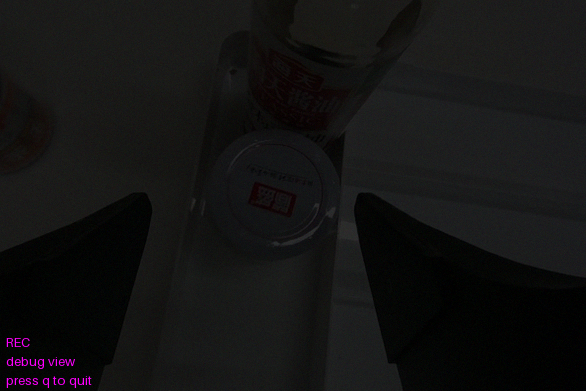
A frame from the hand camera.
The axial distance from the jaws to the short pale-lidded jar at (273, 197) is 1.6 cm.
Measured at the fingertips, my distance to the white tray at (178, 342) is 14.5 cm.
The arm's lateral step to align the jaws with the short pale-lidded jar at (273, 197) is 1.0 cm right.
